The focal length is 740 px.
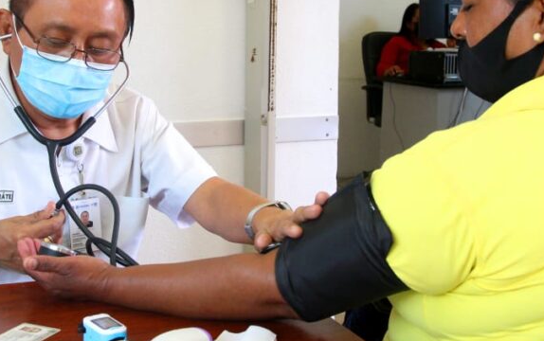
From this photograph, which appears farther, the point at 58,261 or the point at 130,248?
the point at 130,248

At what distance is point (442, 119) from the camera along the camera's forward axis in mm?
4212

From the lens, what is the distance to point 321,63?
2606 mm

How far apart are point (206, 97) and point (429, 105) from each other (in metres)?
2.08

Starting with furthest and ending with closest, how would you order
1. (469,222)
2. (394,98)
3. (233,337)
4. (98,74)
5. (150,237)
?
(394,98) > (150,237) > (98,74) > (233,337) > (469,222)

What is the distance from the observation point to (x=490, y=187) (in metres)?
0.77

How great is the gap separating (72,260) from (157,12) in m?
1.52

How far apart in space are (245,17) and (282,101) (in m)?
0.32

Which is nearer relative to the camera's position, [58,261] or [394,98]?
[58,261]

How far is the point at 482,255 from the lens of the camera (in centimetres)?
78

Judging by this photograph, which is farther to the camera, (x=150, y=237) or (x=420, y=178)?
(x=150, y=237)

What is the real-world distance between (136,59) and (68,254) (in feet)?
4.75

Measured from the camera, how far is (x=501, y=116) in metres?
0.84

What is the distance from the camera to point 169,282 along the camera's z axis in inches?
39.6

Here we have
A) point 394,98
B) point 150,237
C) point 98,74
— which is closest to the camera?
point 98,74

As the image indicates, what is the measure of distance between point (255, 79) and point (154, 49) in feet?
1.15

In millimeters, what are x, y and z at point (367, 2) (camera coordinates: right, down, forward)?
(724, -1279, 5566)

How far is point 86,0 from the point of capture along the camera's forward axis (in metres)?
1.31

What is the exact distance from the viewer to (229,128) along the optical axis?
2573 mm

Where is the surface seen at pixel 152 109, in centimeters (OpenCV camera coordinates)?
(-26, -13, 161)

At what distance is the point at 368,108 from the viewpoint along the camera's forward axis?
5.24 m

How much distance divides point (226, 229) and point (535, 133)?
0.77 m

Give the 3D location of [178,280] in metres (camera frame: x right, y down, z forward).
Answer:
(-0.13, 0.15, 1.01)
